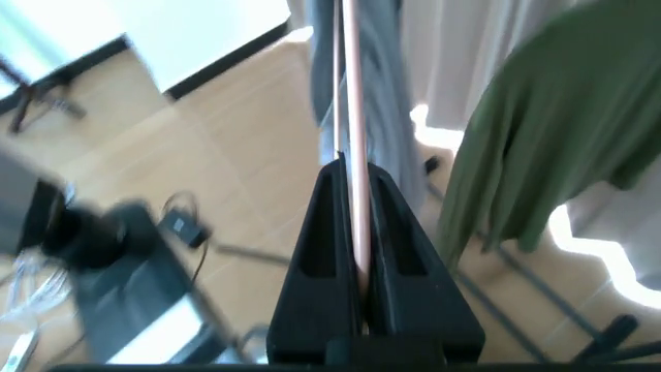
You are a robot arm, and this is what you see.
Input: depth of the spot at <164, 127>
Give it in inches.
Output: It's roughly 70.8 inches from the lens.
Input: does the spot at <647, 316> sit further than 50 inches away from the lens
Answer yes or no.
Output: no
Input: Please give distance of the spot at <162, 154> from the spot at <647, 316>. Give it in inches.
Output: It comes to 76.6 inches.
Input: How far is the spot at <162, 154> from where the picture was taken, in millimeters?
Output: Estimated at 1704 millimeters.
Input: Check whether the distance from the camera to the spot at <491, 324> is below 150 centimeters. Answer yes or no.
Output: yes
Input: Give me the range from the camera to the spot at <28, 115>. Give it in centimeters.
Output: It's 220.6 centimeters away.
